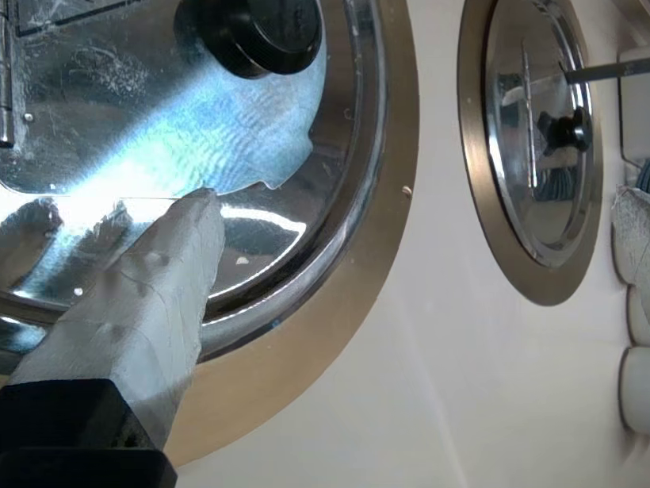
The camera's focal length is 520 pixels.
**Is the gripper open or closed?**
It is open.

**Need the farther of the spot at x=261, y=197 and the spot at x=590, y=20 from the camera. Return JSON.**
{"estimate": "spot at x=590, y=20"}

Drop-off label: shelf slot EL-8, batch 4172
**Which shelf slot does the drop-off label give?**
The label gives shelf slot EL-8.

**i need the depth for the twin lid located at x=529, y=126
Answer in m. Return JSON.**
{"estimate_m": 0.399}

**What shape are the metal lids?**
The metal lids are round.

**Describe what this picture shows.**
Two shiny metal lids with black knobs sit in a pale surface, with a gripper finger wrapped in white material in front of the nearer one.

**How far from the camera would you say the stainless lid located at x=146, y=126 is? Answer in m. Return JSON.**
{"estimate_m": 0.175}

**how far apart the spot at x=583, y=110 and the twin lid located at x=529, y=126
Answer in m. Return JSON.**
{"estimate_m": 0.129}

